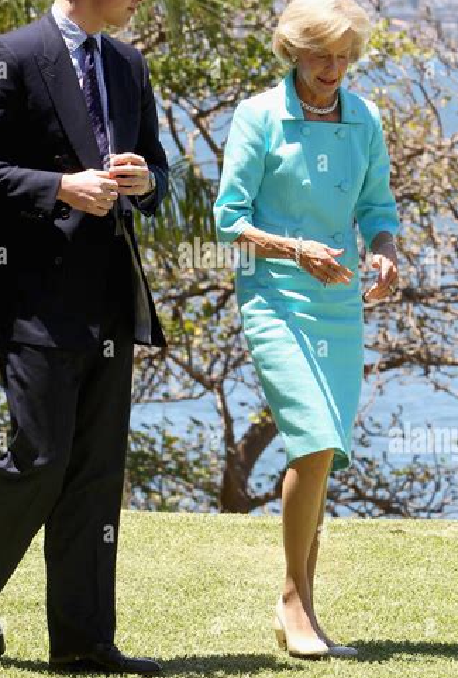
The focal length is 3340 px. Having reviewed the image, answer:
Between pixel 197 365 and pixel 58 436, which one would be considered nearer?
pixel 58 436

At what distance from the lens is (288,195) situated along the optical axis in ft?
32.8

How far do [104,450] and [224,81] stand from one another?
2045 cm

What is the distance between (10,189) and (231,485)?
23.0m

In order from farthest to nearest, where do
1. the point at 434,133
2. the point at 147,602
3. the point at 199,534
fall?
the point at 434,133, the point at 199,534, the point at 147,602

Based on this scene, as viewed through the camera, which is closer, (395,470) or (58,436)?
(58,436)

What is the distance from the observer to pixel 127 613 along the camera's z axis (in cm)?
1106

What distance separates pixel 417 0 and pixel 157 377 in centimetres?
429

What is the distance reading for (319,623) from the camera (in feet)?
35.2

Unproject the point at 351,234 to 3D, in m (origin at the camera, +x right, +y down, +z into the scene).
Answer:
(0.37, -0.32, 10.20)

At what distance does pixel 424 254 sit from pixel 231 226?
18689mm

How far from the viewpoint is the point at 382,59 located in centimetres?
2944

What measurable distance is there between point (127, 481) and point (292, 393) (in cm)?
2071

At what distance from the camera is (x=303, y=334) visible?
992 centimetres

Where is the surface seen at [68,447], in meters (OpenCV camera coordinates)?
(-0.43, 0.29, 9.04)

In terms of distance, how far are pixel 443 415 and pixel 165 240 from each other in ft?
137

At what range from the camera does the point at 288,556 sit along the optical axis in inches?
394

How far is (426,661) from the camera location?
9806 millimetres

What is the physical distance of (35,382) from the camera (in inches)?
353

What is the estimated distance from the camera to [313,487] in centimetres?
991

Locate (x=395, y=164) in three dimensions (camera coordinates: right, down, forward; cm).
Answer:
(142, -149, 2846)

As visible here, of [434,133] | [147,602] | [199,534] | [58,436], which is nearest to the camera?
[58,436]

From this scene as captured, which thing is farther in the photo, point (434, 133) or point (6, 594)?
point (434, 133)
